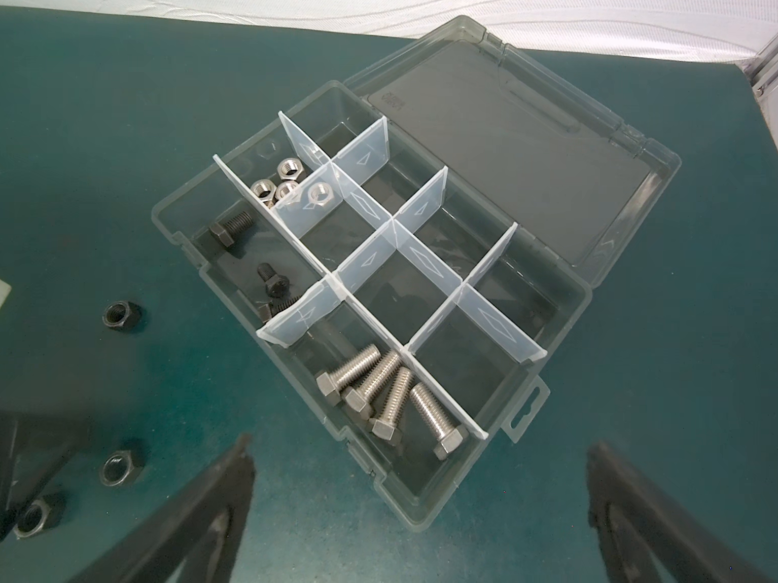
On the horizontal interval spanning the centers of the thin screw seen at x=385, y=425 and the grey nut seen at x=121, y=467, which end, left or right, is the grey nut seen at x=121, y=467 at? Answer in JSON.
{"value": "left"}
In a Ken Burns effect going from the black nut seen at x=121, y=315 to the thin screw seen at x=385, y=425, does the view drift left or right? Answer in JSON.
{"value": "right"}
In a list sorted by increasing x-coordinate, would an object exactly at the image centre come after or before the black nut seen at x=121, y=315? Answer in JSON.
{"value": "after"}
